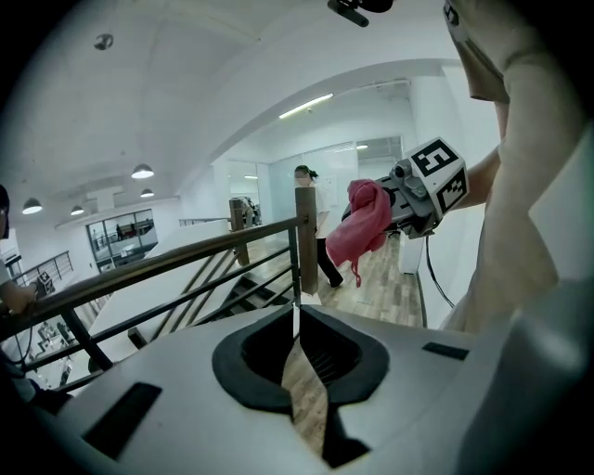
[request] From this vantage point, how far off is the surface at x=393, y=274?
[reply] ~2.03 metres
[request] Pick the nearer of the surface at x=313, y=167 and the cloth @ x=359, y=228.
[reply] the cloth @ x=359, y=228
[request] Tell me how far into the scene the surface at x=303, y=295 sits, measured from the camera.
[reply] ~1.57 metres
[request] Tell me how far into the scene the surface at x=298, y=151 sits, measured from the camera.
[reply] ~3.41 metres
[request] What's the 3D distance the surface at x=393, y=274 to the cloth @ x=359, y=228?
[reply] ~2.44 metres
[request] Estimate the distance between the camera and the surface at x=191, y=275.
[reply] ~1.87 metres
